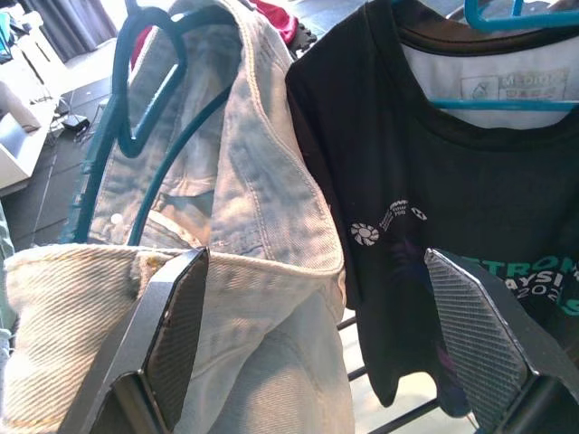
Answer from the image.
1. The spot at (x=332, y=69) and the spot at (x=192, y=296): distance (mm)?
My estimate is 247 mm.
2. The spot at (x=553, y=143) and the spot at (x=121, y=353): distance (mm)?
My estimate is 318 mm.
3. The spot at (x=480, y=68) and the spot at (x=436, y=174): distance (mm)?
My estimate is 100 mm.
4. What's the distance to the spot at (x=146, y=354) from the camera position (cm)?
The camera is 7 cm from the spot at (x=146, y=354).
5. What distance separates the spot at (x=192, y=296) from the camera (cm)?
Roughly 9 cm from the viewpoint.
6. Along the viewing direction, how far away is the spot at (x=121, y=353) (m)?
Approximately 0.07 m.
